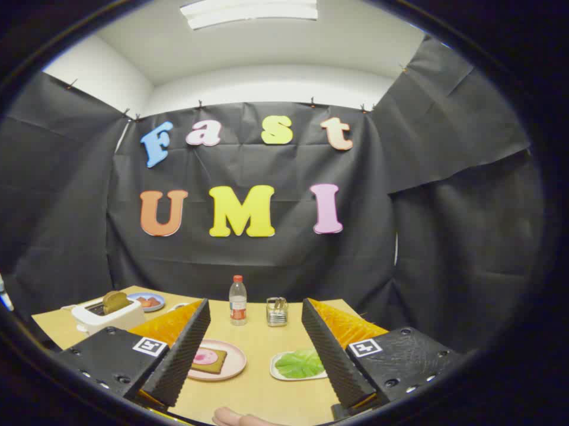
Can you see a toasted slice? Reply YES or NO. YES.
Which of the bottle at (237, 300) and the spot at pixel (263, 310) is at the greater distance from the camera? The spot at pixel (263, 310), it's more distant.
